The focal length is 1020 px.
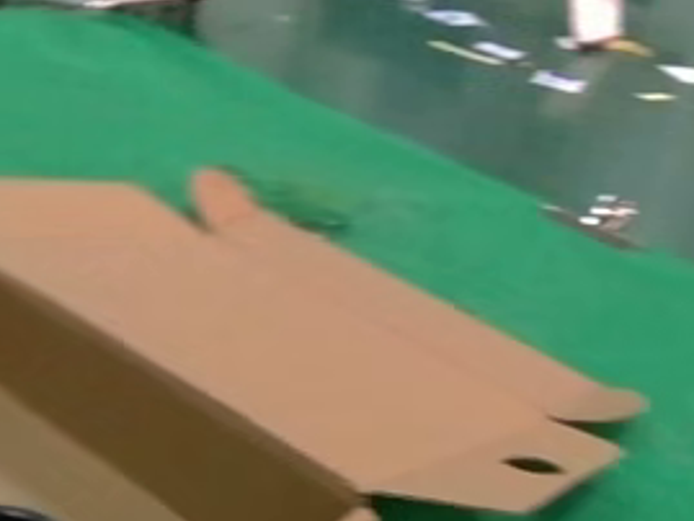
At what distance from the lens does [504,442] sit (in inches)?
17.13

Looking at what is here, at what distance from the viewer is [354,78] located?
3347mm

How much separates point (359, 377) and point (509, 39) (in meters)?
3.768

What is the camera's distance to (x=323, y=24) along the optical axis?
3823 millimetres

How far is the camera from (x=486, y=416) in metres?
0.459

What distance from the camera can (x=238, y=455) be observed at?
381mm

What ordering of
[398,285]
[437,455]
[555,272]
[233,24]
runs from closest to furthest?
[437,455]
[398,285]
[555,272]
[233,24]

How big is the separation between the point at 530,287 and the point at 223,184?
0.654ft

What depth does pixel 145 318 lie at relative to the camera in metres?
0.441

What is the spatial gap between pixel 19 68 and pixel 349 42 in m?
2.957

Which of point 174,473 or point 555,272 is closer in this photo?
point 174,473

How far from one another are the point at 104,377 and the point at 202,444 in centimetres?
5.4

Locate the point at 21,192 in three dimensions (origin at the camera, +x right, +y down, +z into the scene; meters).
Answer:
(-0.160, -0.034, 0.522)

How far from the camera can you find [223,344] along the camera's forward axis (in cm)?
44.0

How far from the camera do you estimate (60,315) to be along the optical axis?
0.425 meters

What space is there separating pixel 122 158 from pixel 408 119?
2.448m

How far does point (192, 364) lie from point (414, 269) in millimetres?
233

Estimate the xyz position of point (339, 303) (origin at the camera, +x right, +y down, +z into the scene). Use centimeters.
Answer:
(-0.3, 2.3, 56.0)

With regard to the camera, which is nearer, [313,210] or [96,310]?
[96,310]

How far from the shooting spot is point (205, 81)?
0.851m

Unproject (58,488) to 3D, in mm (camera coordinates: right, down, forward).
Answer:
(-110, 88, 408)

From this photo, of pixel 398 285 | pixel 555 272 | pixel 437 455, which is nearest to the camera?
pixel 437 455

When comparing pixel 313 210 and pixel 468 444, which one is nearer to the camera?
pixel 468 444
